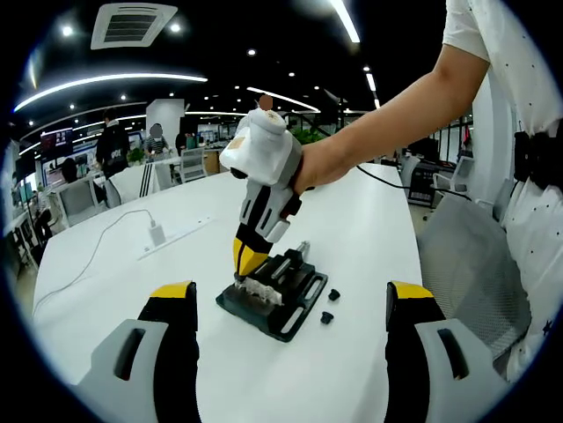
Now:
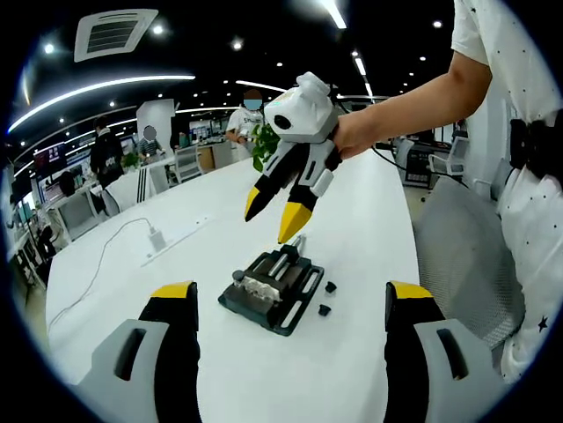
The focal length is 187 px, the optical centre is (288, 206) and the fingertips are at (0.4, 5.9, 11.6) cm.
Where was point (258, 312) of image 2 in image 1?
[258, 314]
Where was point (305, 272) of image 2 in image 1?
[308, 278]
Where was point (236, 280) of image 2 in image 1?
[237, 281]
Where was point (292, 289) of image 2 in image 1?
[294, 294]
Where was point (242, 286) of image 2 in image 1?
[243, 287]
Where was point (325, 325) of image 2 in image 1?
[327, 332]
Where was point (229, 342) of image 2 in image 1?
[225, 344]
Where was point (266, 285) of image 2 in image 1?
[268, 287]
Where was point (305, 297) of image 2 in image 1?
[307, 303]
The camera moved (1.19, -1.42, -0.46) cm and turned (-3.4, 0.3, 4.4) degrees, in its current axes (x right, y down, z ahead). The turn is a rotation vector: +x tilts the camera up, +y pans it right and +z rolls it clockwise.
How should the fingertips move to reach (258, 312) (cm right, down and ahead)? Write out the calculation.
Same point in image 1: (258, 314)
Lens distortion: noticeable, but triangulation still works here
Corrected for the turn = (258, 314) rotated by (3.4, -0.3, -4.4) degrees = (266, 302)
Parallax in y = 302 - 312 = -10 px
Pixels from centre = 302 - 206 = 96 px
Depth = (focal length * move down - pixels from centre * move ahead) / parallax = (187 * (-1.42) - 96 * (-0.46)) / (-10) = (-265.54 - (-44.16)) / (-10) = -221.38 / (-10) = 22.1 cm
Right of the camera: about -4.1 cm
Down from the camera: about 14.3 cm
From the fingertips = (right, down, depth) - fingertips = (-4.1, 14.3, 22.1) - (0.4, 5.9, 11.6) = (-4.5, 8.4, 10.5) cm
If I closed now, would that point be between the fingertips? no
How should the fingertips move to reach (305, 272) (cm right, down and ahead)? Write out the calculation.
Same point in image 1: (308, 278)
Lens distortion: small
Corrected for the turn = (308, 278) rotated by (3.4, -0.3, -4.4) degrees = (312, 264)
Parallax in y = 264 - 272 = -8 px, too small to triangulate
Estimated depth: about 31.4 cm
Right of the camera: about 3.0 cm
Down from the camera: about 11.7 cm
From the fingertips = (right, down, depth) - fingertips = (3.0, 11.7, 31.4) - (0.4, 5.9, 11.6) = (2.6, 5.8, 19.8) cm
If I closed now, would that point be between the fingertips? no
